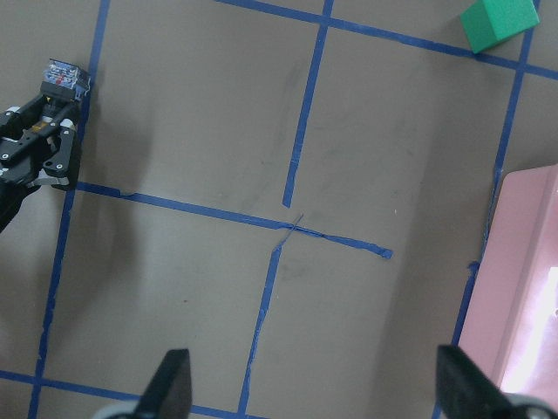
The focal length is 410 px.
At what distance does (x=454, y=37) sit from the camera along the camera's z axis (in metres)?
0.462

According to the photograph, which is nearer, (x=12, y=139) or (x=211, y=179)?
(x=12, y=139)

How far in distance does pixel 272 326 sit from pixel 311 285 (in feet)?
0.222

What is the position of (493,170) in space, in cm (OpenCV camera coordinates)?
(25.1, -4.8, 47.5)

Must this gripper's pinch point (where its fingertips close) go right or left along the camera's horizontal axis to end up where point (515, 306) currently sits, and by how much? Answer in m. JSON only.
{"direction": "right", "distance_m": 0.219}

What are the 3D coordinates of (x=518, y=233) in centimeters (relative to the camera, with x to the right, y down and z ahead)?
(24.8, 2.3, 41.9)

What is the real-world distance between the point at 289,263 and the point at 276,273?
0.019 m

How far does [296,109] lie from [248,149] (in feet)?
0.236

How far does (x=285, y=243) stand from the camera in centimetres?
47.1

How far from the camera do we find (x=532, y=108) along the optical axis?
0.472 m

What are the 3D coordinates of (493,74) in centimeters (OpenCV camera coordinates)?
(24.8, -15.8, 46.7)

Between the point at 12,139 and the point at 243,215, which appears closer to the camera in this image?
the point at 12,139

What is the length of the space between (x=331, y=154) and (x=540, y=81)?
26.0 cm

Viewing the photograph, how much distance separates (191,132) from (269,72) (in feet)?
0.366

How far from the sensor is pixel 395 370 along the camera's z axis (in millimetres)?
487

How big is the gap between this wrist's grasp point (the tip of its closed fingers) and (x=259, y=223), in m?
0.313

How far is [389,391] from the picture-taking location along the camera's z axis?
48.8 centimetres

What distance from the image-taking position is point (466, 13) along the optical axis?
448mm

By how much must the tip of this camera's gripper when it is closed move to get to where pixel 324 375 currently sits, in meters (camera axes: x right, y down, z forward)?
(0.041, 0.139, 0.323)

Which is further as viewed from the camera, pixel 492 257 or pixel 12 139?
pixel 492 257

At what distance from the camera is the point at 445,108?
468 mm

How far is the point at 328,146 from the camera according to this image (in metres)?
0.465

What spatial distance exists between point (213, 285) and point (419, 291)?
0.245 meters

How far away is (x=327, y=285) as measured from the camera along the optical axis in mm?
477

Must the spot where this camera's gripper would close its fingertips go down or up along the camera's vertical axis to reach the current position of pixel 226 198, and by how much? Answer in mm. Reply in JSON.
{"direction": "up", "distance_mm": 72}
